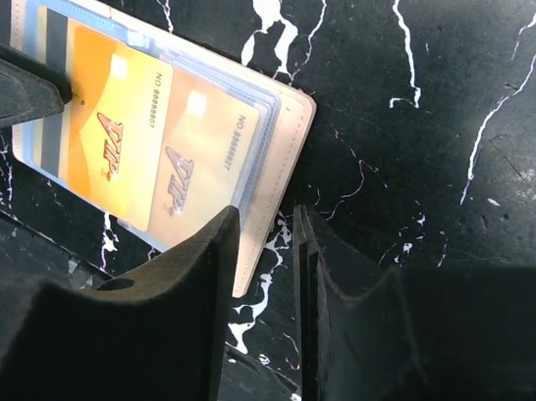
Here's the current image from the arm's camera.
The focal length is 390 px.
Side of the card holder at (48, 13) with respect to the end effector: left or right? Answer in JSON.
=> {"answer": "left"}
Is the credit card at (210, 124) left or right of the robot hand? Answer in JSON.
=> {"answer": "left"}
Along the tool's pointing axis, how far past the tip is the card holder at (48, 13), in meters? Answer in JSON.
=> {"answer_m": 0.090}
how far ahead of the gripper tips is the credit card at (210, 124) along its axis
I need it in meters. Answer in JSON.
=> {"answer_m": 0.038}
